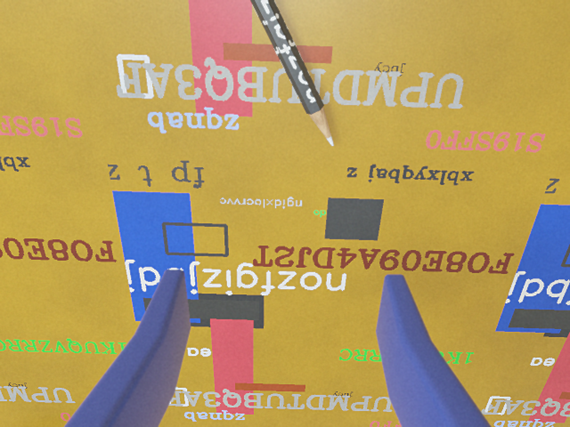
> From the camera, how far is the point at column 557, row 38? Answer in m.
I'd estimate 0.192 meters.
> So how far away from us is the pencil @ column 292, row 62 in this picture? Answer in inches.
Maybe 7.5 inches.
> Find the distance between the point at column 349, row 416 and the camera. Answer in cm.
Approximately 31.7 centimeters.
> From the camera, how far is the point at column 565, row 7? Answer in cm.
18.6 centimeters.
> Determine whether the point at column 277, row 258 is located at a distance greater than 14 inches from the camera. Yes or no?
no
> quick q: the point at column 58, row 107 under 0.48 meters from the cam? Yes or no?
yes
